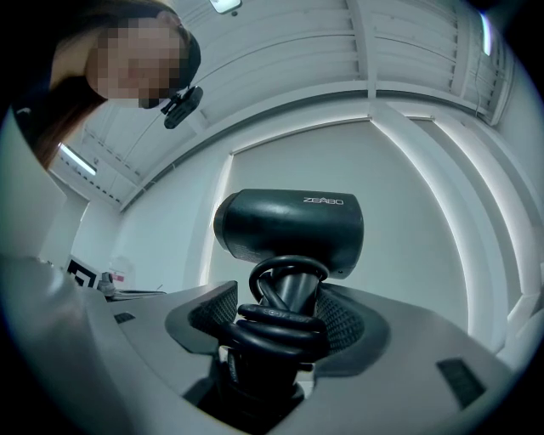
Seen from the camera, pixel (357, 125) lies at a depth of 101 cm.
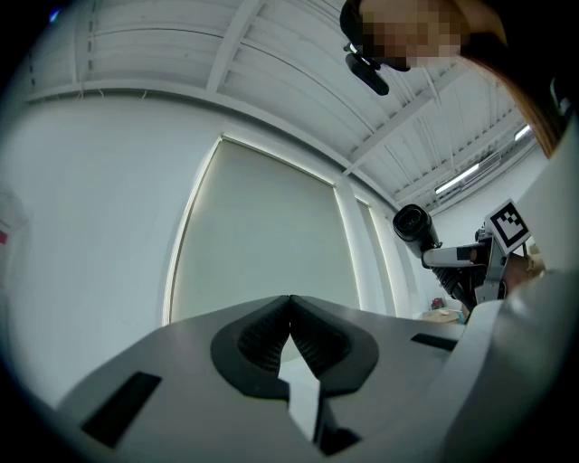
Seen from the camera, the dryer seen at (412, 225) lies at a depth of 19 cm.
